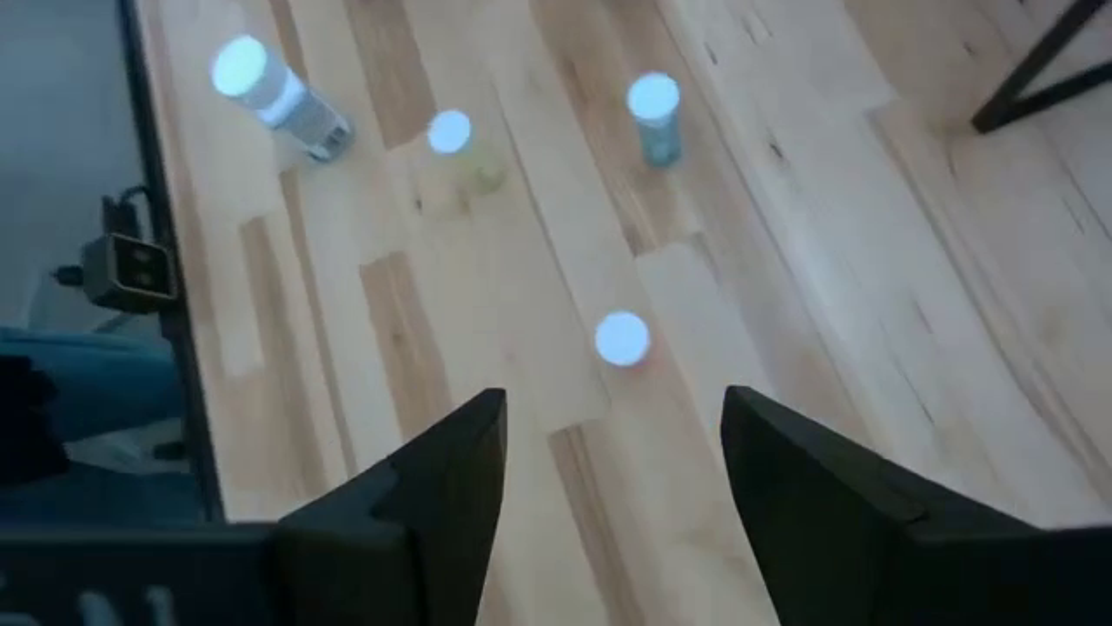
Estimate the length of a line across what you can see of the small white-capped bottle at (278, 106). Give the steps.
Real size ≈ 3.7 cm
Edges: (265, 125), (298, 78)
Size in pixels = √((298 - 265)² + (125 - 78)²) = 57 px
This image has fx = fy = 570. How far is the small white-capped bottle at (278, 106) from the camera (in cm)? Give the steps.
Distance = focal length · real size / size in pixels = 570 · 3.7 / 57 = 37.0 cm
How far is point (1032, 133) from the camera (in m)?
0.305
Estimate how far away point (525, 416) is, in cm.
34.5
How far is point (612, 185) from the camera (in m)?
0.359
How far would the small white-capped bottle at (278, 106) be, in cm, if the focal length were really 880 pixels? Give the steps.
Distance = focal length · real size / size in pixels = 880 · 3.7 / 57 = 57.1 cm
